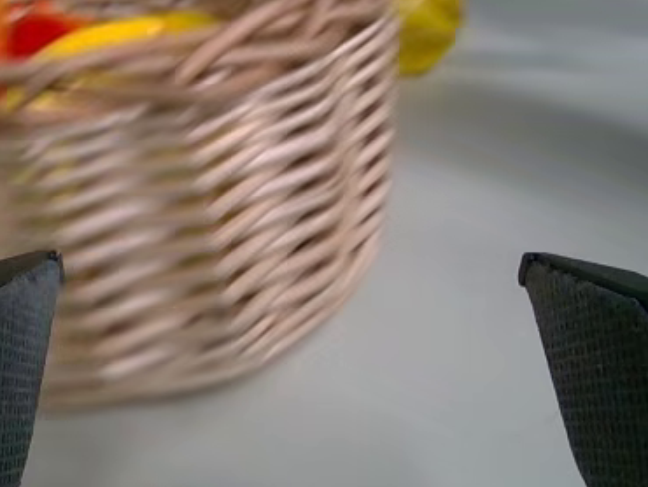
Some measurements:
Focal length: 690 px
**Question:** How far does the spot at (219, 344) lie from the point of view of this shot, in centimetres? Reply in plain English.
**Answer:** The distance between the lens and the spot at (219, 344) is 18.8 cm.

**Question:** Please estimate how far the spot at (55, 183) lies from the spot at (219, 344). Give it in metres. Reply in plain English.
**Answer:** The spot at (55, 183) and the spot at (219, 344) are 0.066 m apart.

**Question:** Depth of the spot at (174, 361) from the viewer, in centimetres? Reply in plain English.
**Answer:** The estimated depth of the spot at (174, 361) from the camera is 18.5 cm.

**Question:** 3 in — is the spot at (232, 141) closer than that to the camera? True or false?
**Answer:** False.

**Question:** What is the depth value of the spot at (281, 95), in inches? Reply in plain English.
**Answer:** Seen from the camera, the spot at (281, 95) lies at a depth of 6.4 in.

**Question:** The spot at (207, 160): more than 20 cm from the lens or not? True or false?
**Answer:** False.

